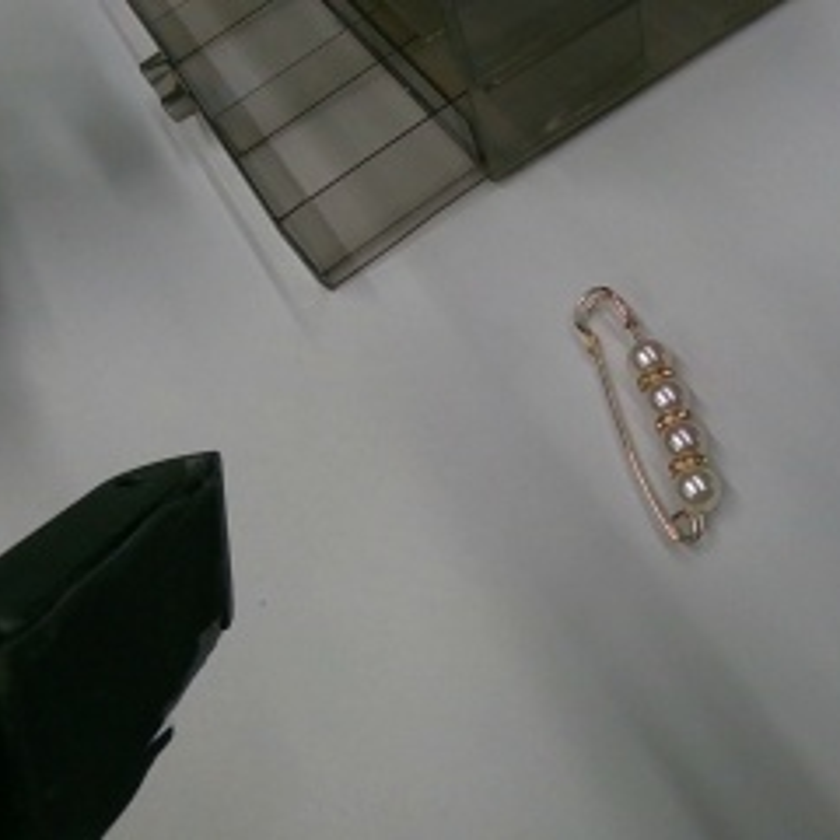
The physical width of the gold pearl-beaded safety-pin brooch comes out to 2.0 cm.
